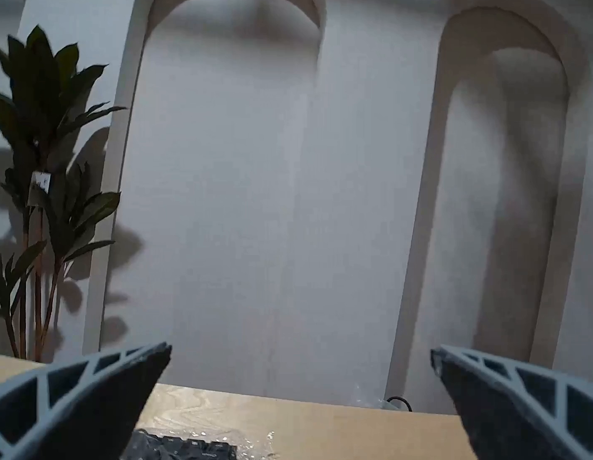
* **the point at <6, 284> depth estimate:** 1.43 meters
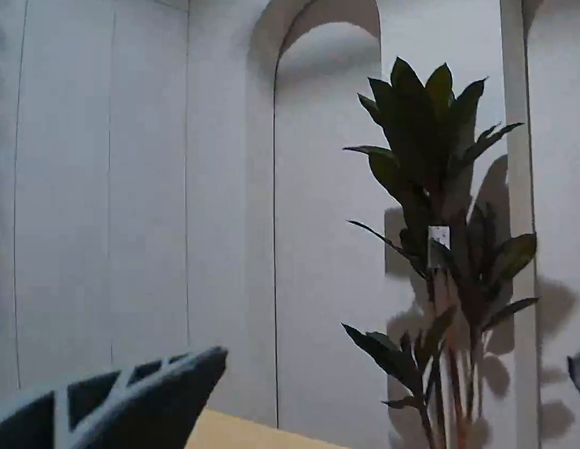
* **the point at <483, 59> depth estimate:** 1.67 meters
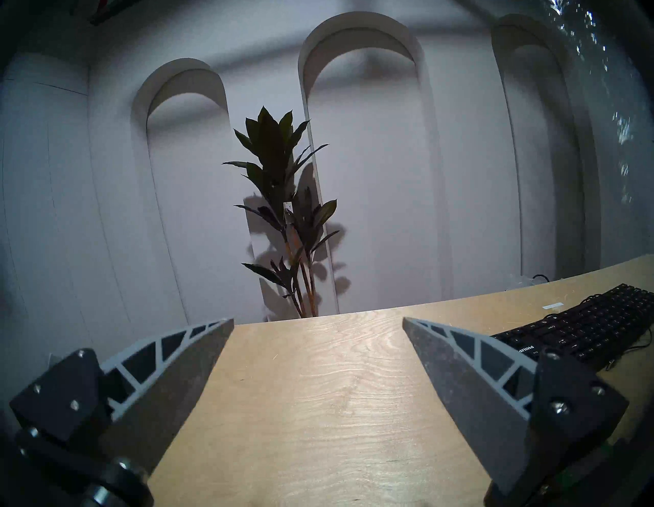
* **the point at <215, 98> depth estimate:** 1.75 meters
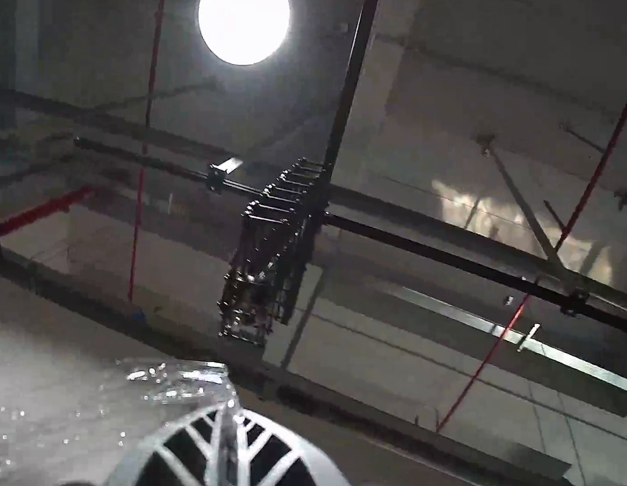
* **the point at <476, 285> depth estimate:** 3.74 meters
